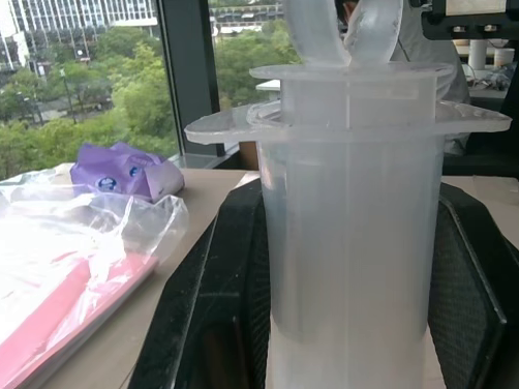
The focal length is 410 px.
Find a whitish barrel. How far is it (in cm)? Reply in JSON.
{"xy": [349, 229], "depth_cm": 7.3}
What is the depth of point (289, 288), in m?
0.08
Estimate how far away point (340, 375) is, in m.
0.08
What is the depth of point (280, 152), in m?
0.07
